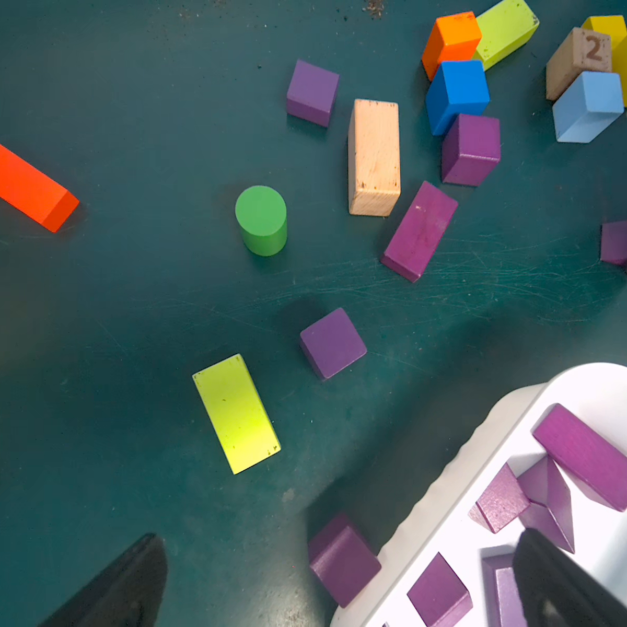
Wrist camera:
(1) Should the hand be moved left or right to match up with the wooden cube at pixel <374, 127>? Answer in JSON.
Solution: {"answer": "right"}
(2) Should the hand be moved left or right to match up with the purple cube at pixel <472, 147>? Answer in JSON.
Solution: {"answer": "right"}
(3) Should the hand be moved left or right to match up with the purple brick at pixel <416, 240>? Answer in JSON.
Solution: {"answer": "right"}
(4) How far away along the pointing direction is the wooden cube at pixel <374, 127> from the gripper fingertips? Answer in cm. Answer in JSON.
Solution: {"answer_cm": 19.0}
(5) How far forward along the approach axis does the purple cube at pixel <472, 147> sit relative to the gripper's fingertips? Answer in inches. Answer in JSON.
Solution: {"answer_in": 7.6}
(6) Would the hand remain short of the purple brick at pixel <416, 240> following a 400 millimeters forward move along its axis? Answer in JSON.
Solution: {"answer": false}
